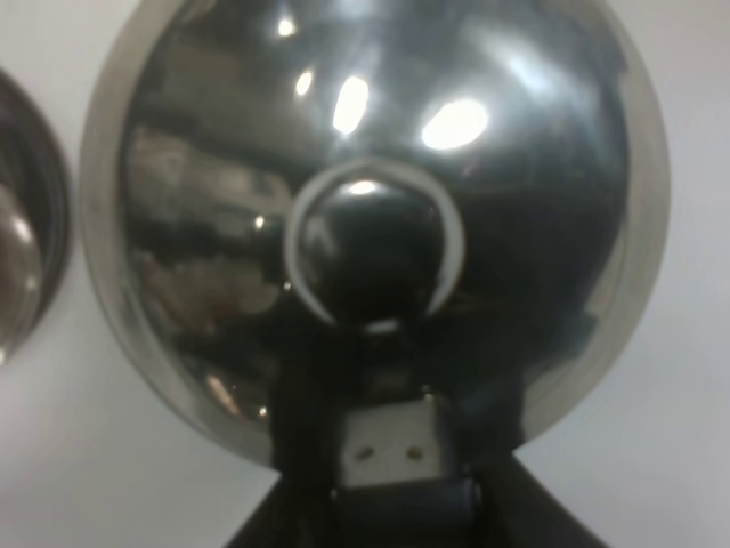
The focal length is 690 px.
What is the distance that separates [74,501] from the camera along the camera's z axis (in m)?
0.23

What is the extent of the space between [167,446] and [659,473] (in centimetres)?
17.6

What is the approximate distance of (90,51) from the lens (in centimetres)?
18.5

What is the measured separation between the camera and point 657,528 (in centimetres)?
24.8

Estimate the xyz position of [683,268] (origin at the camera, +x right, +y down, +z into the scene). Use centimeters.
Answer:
(11.3, -0.2, 25.1)

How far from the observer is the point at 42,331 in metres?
0.20

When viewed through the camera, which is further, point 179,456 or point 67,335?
point 179,456

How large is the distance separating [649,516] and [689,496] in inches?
0.61

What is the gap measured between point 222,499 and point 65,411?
8.7cm

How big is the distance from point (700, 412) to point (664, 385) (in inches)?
0.57

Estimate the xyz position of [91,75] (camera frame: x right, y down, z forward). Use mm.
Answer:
(-74, -53, 188)

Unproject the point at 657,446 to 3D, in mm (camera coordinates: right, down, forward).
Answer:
(103, 61, 251)

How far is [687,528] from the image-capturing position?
24.6 cm

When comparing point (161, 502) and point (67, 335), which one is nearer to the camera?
point (67, 335)

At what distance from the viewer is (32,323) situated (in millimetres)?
199

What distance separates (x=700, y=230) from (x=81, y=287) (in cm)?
20.8

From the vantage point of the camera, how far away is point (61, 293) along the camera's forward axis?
0.664 ft

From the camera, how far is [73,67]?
0.18 meters

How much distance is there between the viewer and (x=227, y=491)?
0.922ft

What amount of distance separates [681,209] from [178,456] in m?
0.20
